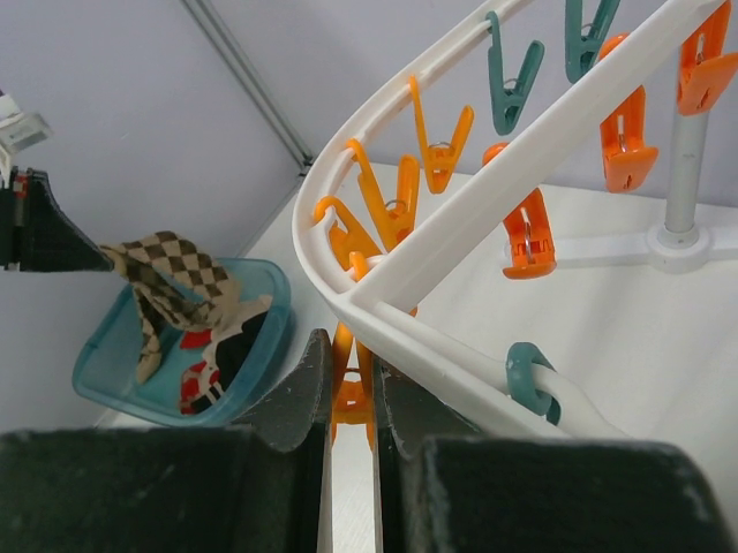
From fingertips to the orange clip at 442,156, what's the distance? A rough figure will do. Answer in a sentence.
The orange clip at 442,156 sits 144 mm from the gripper's fingertips.

